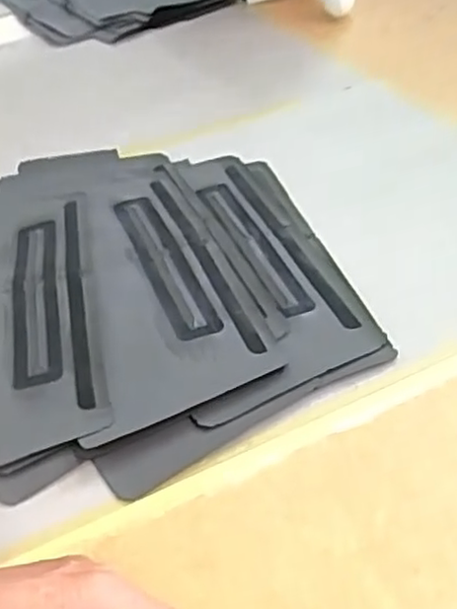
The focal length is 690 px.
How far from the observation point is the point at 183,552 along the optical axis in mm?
300

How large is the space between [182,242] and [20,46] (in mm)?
489

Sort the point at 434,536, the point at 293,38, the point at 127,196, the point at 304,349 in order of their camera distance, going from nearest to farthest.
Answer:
the point at 434,536 < the point at 304,349 < the point at 127,196 < the point at 293,38

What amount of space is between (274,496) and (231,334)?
115mm

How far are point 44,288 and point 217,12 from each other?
1.709 feet

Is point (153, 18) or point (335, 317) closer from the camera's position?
point (335, 317)

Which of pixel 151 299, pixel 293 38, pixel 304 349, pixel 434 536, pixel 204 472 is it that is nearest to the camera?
pixel 434 536

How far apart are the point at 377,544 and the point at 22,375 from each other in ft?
0.724

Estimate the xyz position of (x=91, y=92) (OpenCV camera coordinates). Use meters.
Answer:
(-0.142, -0.220, 0.749)

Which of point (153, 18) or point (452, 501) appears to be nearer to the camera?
point (452, 501)

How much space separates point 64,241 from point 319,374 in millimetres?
225

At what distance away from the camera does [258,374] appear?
0.377 meters

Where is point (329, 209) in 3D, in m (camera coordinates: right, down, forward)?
(0.095, -0.088, 0.649)

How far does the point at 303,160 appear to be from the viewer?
0.638m

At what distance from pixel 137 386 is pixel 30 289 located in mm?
119

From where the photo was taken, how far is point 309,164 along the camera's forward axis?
2.100 feet

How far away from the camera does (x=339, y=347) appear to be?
38.7 cm

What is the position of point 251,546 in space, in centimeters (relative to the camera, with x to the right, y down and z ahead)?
(1.0, 10.8, 30.0)

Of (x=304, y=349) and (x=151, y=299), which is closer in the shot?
(x=304, y=349)

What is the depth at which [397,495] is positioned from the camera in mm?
311

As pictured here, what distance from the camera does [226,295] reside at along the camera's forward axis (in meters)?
0.429

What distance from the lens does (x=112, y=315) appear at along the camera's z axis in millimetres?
427

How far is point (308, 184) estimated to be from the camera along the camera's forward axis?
0.645m
